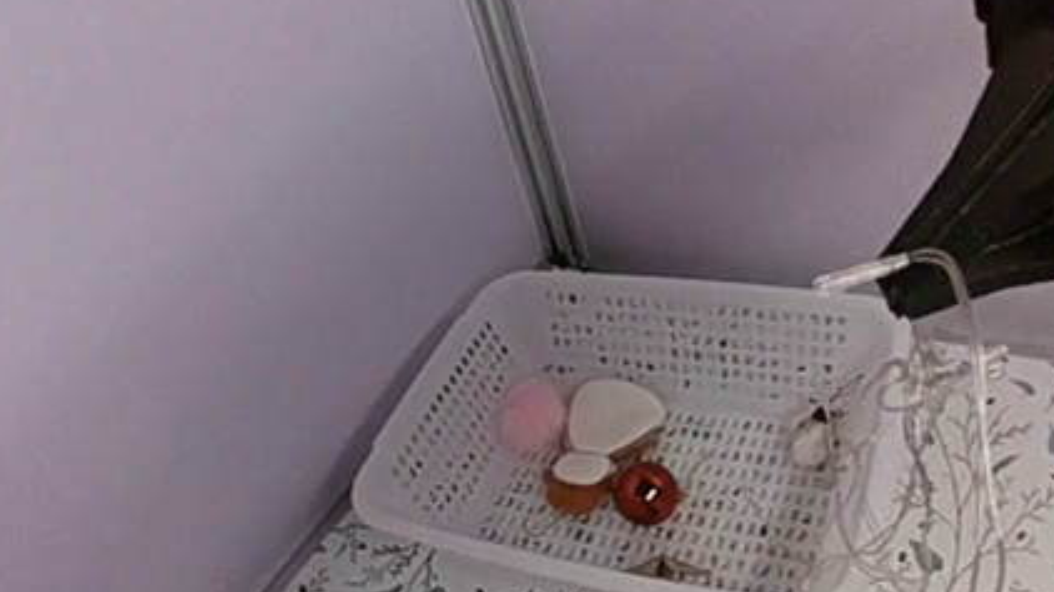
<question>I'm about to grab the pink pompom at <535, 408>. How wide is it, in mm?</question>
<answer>50 millimetres</answer>
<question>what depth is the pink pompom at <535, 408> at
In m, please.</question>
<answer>0.670 metres</answer>
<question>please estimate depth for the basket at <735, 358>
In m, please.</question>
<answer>0.660 metres</answer>
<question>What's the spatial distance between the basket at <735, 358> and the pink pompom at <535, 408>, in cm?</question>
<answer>16.3 centimetres</answer>
